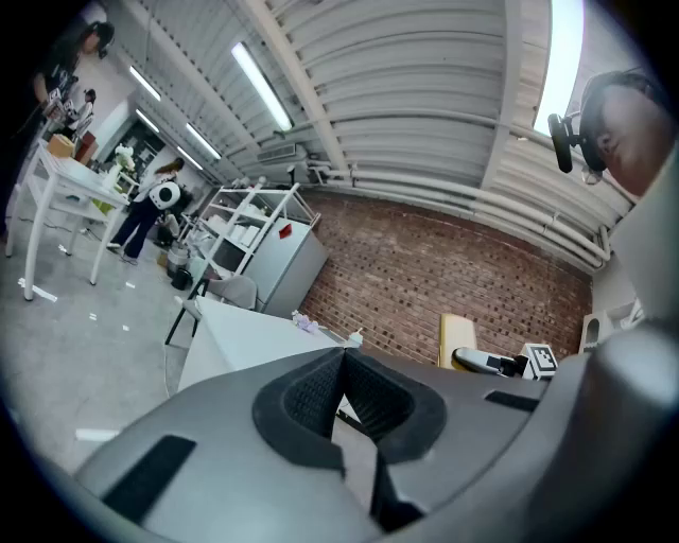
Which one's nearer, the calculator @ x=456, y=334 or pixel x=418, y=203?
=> The calculator @ x=456, y=334.
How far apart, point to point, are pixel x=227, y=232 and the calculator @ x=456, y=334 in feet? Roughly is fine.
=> 9 feet.
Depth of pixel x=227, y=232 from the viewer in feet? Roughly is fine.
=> 7 feet.
